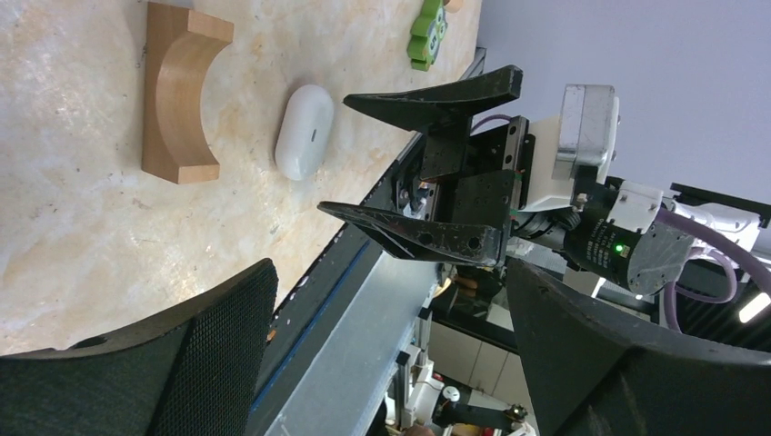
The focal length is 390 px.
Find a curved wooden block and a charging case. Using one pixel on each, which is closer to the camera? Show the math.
Curved wooden block: pixel (188, 35), depth ≈ 16.3 cm
Charging case: pixel (309, 115), depth ≈ 27.1 cm
Compare the depths: 16.3 < 27.1
Closer: curved wooden block
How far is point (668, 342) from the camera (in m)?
0.073
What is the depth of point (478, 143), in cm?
28.6
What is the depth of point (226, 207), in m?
0.248
